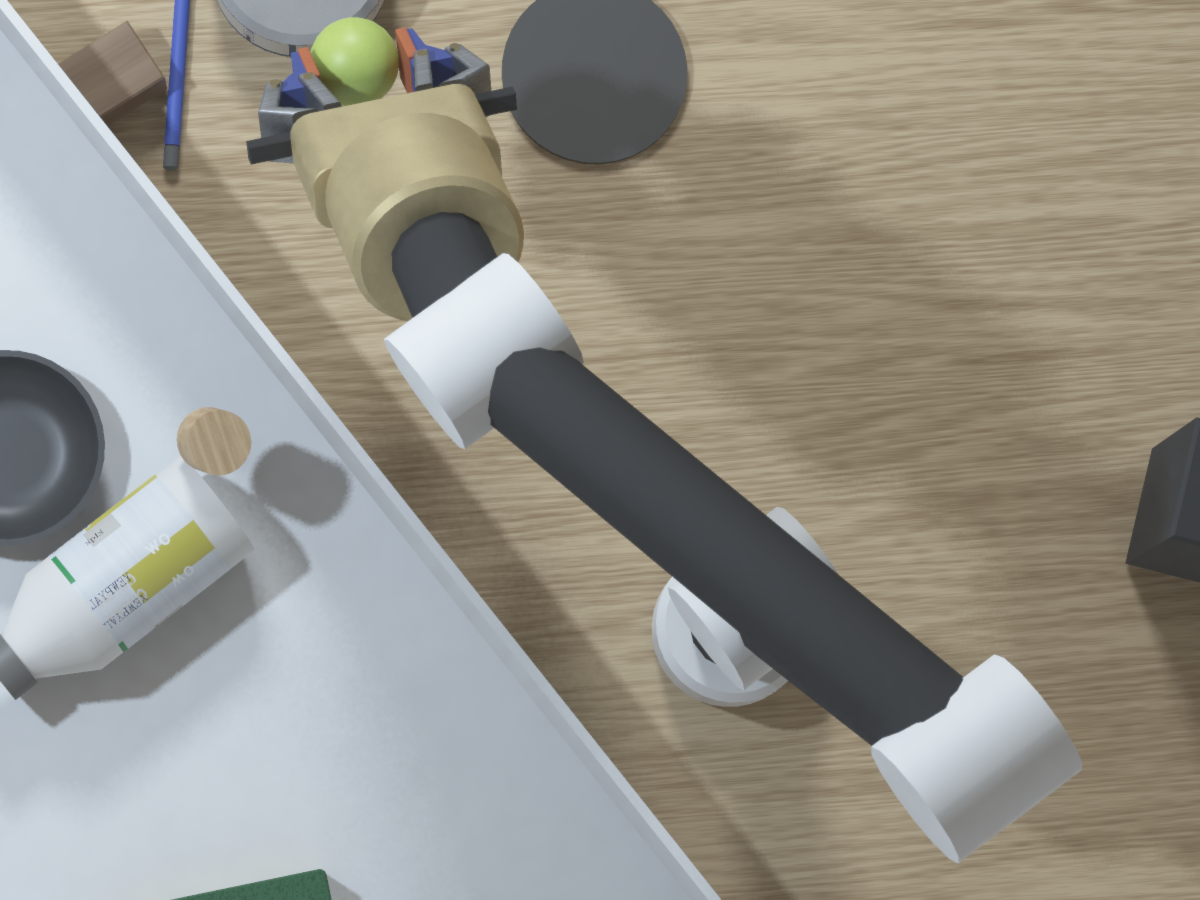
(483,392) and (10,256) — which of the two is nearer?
(483,392)

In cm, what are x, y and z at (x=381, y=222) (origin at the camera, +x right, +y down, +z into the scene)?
(-9.0, -9.4, 174.4)

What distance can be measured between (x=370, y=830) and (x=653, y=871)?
133mm

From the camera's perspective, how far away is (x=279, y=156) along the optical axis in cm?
182.8

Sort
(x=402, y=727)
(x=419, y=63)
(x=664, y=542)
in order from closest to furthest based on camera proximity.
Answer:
(x=664, y=542) < (x=419, y=63) < (x=402, y=727)

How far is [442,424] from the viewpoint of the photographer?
5.636 ft

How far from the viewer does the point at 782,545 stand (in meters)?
1.644

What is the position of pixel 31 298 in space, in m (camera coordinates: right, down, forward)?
(-0.267, -0.071, 1.986)

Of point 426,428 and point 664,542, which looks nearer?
point 664,542

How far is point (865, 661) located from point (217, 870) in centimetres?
45.2

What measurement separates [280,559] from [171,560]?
0.239 ft

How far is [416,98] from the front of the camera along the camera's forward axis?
182.3 centimetres

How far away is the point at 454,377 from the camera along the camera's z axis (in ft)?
5.511

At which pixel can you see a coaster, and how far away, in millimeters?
[595, 77], 2017 millimeters

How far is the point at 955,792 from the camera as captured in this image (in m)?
1.591

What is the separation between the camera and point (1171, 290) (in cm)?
202.5

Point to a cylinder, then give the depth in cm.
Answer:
(214, 441), 191.0 cm

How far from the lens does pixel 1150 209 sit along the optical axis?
2.029 metres

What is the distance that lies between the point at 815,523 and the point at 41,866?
39.6cm
